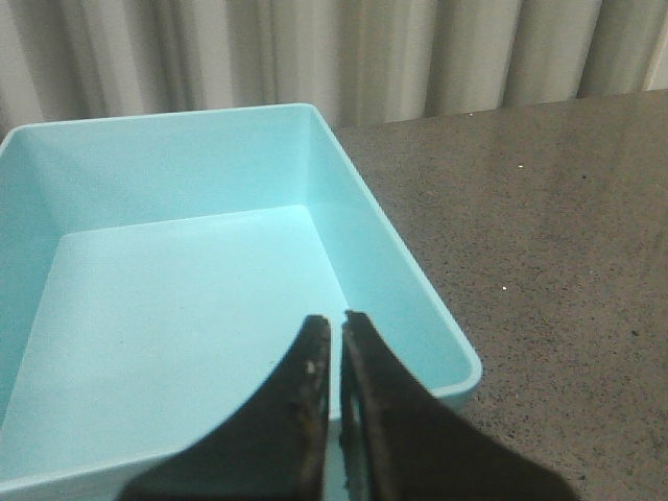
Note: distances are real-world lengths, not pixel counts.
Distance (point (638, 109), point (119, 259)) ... 76.2cm
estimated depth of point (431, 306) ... 24.3cm
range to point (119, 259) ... 42.2cm
